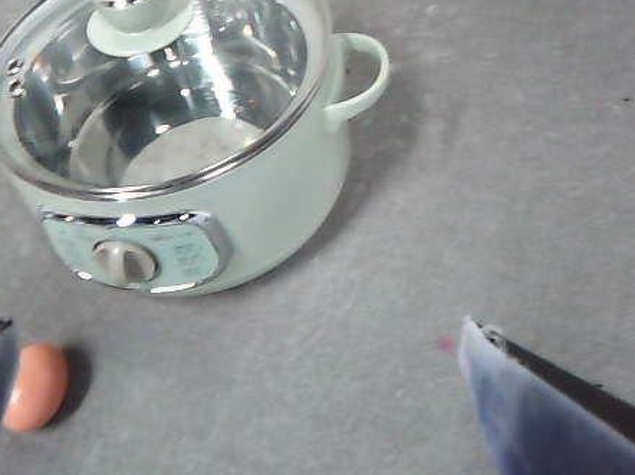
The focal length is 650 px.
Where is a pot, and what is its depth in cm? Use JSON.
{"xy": [161, 106], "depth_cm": 55.2}
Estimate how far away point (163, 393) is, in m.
0.43
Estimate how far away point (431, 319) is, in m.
0.43
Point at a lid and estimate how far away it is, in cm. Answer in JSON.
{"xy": [167, 62], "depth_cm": 53.1}
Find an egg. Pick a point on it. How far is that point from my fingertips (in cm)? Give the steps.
Where the fingertips would meet: pixel (253, 336), depth ~ 13.4 cm
Egg: pixel (39, 386), depth ~ 41.8 cm
Ahead = object depth - fingertip depth = 41.8 - 13.4 = 28.4 cm
Right of the fingertips ~ -13.8 cm
Down from the fingertips ~ 8.7 cm
Distance = sqrt(ahead**2 + right**2 + down**2) = sqrt(28.4**2 + (-13.8)**2 + 8.7**2) = 32.8 cm
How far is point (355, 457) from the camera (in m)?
0.39
